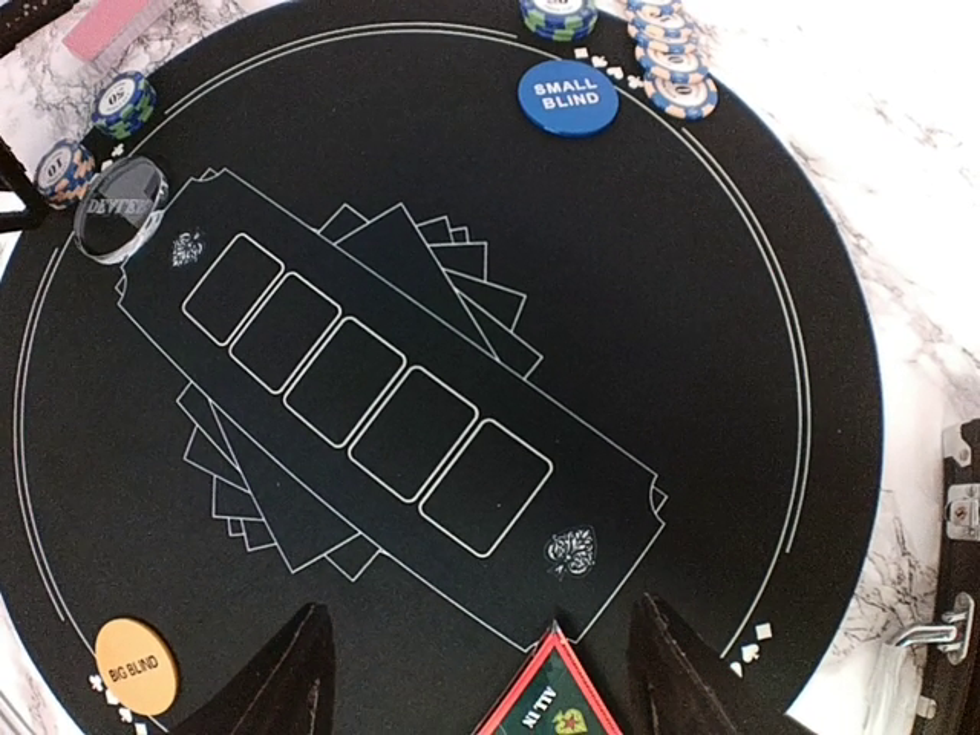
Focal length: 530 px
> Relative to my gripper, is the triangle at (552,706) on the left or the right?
Right.
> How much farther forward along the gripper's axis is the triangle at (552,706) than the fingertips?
38 mm.
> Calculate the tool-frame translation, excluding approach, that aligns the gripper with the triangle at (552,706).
28 mm right, 109 mm down.
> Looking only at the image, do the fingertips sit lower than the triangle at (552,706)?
No.
